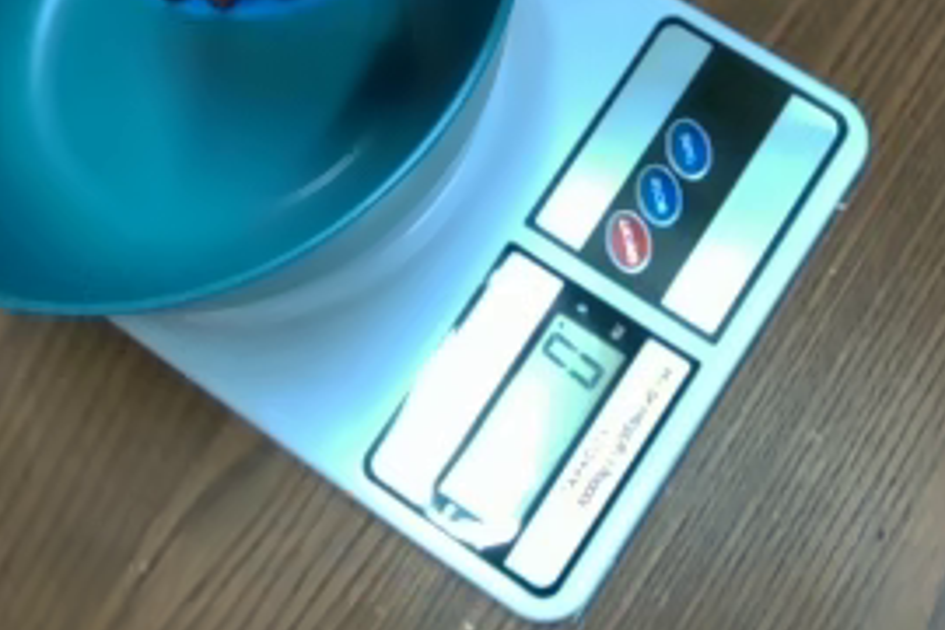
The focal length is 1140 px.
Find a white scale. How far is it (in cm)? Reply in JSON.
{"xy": [484, 362], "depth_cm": 27.9}
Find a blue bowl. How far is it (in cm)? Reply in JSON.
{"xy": [89, 152], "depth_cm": 29.2}
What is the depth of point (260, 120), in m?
0.291
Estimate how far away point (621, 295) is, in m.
0.280
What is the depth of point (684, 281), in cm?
28.0
